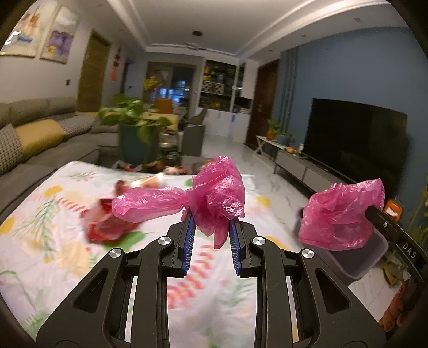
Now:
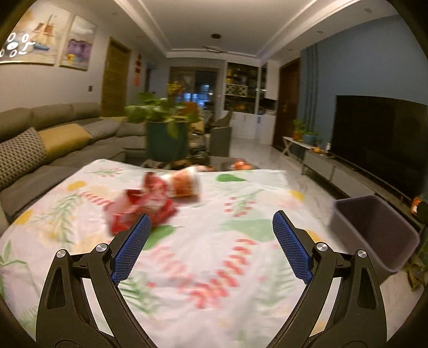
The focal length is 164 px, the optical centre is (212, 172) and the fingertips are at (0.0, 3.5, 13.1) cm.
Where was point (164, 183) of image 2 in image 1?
[134, 191]
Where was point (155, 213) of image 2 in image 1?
[127, 221]
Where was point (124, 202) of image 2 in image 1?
[98, 210]
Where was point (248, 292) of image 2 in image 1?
[212, 294]
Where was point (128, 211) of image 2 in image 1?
[102, 219]
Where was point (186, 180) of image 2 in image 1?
[155, 187]
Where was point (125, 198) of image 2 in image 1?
[99, 207]
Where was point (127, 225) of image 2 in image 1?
[101, 233]
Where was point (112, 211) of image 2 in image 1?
[88, 219]
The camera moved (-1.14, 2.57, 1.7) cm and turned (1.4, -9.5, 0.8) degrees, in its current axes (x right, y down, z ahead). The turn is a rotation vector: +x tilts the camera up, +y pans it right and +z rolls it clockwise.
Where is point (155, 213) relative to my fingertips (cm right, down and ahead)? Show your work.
Match in image 1: (127, 221)
Lens distortion: too large to triangulate
Depth ≈ 25.1 cm
Right of the camera ≈ -9.4 cm
Down from the camera ≈ 6.8 cm
Offset = (right, down, depth) − fingertips = (-9.4, 6.8, 25.1) − (0.0, 3.5, 13.1) = (-9.4, 3.3, 12.0) cm
Between the fingers? no
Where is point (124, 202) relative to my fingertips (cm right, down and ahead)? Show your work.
Match in image 1: (98, 210)
Lens distortion: too large to triangulate
Depth ≈ 23.4 cm
Right of the camera ≈ -14.2 cm
Down from the camera ≈ 4.8 cm
Offset = (right, down, depth) − fingertips = (-14.2, 4.8, 23.4) − (0.0, 3.5, 13.1) = (-14.2, 1.3, 10.3) cm
Between the fingers? no
